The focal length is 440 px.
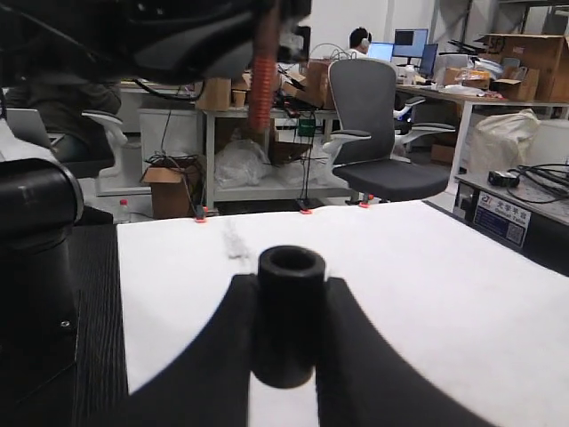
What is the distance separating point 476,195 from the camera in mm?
863

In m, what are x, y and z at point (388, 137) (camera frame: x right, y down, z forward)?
(0.550, -0.316, 2.435)

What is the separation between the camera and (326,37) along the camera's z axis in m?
3.801

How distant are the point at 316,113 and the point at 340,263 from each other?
1965 millimetres

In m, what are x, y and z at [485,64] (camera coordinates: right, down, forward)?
(1.650, -1.093, 3.707)

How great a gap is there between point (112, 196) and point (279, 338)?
270.0 cm

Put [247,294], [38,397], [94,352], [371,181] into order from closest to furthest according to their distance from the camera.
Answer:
[247,294] → [38,397] → [94,352] → [371,181]

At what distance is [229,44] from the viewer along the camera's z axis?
178mm

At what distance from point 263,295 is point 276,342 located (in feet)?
0.041

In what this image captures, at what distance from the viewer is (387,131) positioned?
2.425 m

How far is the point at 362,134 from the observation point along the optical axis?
6.912 feet

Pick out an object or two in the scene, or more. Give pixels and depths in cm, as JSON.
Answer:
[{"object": "black sleeve", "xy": [290, 306], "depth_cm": 10.9}]

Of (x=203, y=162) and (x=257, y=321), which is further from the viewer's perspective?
(x=203, y=162)

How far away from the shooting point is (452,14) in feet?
14.490

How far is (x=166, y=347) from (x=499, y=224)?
0.649 metres

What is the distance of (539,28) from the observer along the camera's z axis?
412.9 cm

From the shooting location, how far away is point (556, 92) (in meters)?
3.535
